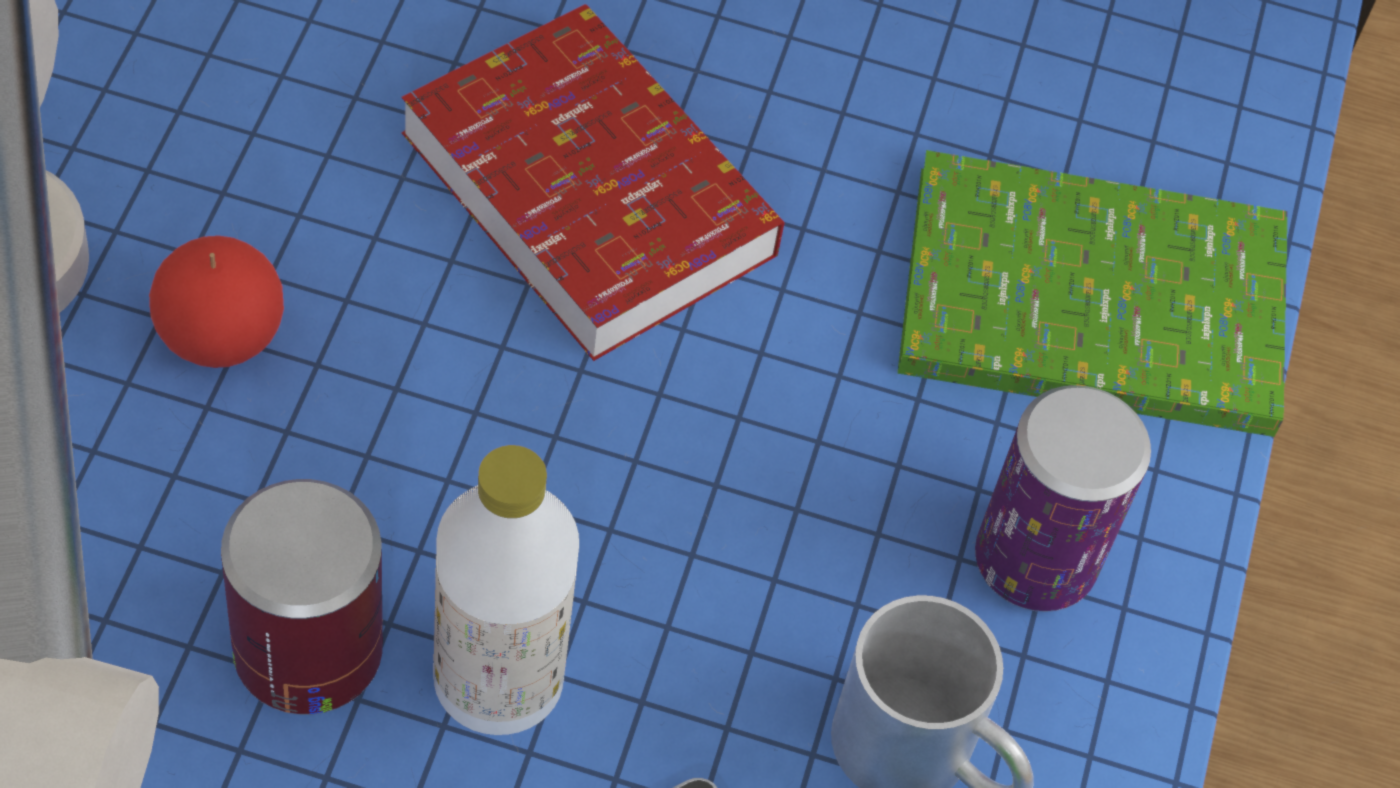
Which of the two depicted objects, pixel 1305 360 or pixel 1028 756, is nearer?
pixel 1028 756

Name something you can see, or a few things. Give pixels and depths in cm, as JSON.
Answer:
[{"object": "can", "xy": [304, 595], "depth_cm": 121.5}, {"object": "mug", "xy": [928, 684], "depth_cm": 134.0}]

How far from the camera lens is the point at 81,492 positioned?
53.48 inches

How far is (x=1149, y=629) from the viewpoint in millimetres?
1375

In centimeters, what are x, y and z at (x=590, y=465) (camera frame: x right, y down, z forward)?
(-5.8, 3.8, 139.6)

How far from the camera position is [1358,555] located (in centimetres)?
217.8

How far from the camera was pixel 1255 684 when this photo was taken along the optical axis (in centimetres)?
210.3

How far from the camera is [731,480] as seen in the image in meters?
1.399

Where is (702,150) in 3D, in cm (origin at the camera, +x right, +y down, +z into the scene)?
(0.1, -13.6, 147.5)

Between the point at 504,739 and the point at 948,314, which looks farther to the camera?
the point at 948,314

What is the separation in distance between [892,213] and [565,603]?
0.384 m

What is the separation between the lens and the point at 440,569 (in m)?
1.208

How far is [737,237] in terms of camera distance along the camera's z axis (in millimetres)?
1445

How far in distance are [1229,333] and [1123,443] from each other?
200 mm

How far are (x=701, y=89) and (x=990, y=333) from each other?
0.769 ft

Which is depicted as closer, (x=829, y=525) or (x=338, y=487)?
(x=338, y=487)

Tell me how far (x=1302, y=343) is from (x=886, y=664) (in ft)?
3.506

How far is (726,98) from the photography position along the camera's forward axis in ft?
5.050
